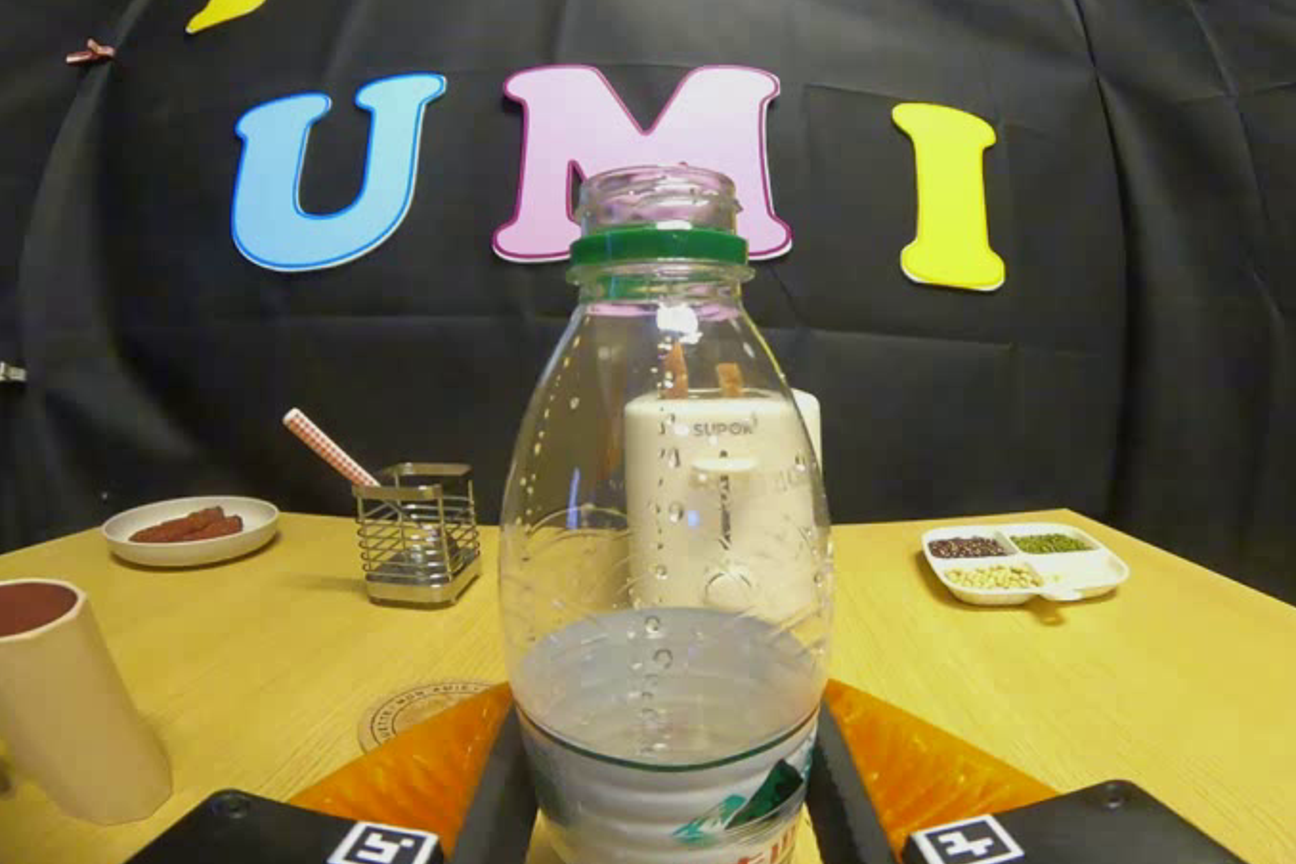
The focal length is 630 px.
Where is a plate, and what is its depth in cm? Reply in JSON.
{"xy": [151, 553], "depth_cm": 41.0}
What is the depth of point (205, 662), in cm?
27.4
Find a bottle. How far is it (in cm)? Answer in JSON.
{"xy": [669, 559], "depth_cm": 9.9}
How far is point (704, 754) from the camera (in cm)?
9.7
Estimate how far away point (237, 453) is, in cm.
70.5
